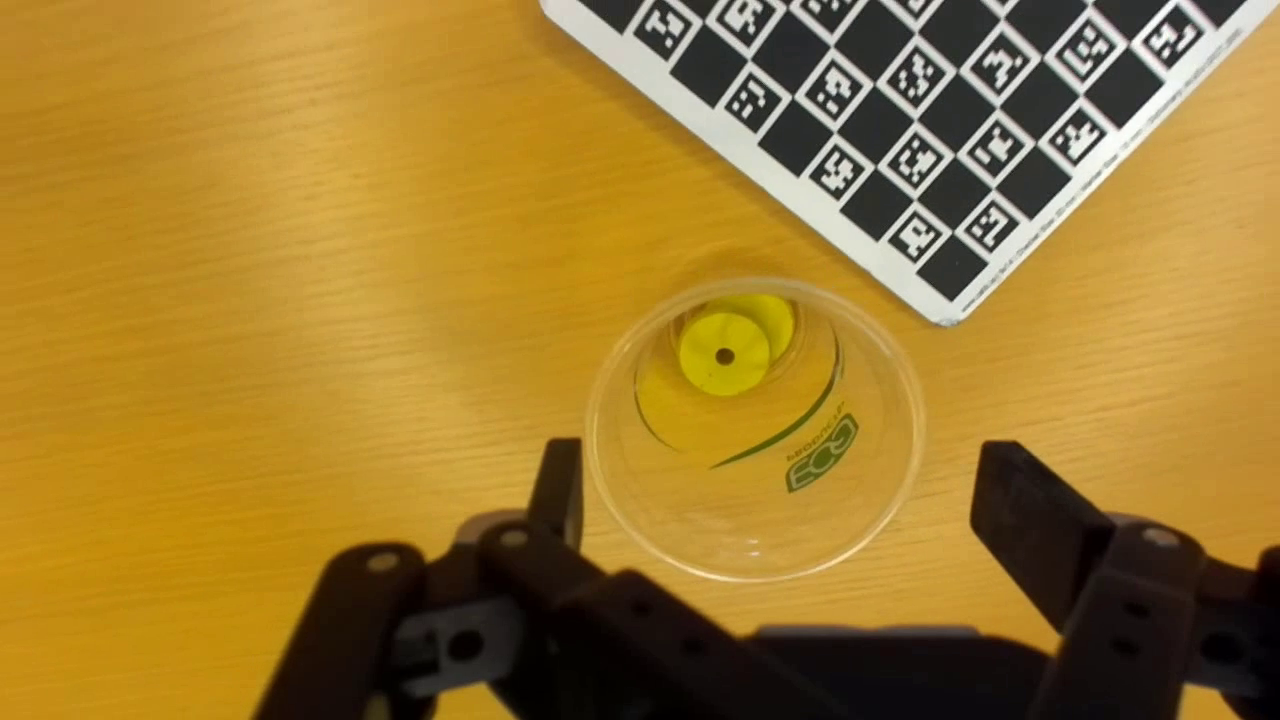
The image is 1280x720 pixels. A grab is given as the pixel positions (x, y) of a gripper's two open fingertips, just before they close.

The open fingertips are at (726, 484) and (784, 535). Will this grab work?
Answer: No

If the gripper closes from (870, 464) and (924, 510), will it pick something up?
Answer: Yes

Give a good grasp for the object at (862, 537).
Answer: [[838, 514], [879, 547]]

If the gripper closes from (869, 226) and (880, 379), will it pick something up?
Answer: No

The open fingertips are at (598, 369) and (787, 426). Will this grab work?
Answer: No

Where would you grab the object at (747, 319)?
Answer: [[729, 252], [751, 401]]

